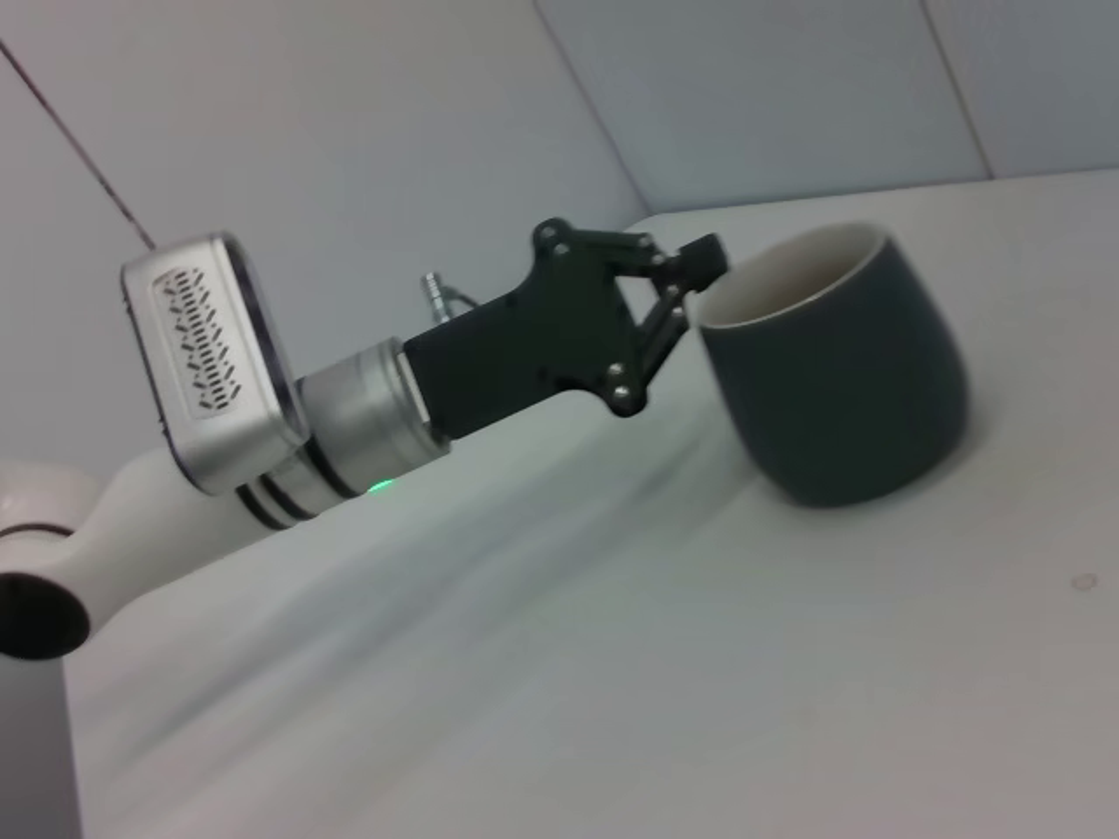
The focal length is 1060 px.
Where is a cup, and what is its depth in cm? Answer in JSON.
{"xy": [840, 367], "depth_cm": 38.2}
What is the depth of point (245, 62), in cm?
78.2
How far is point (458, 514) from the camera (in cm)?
59.8
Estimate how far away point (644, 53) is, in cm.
79.3
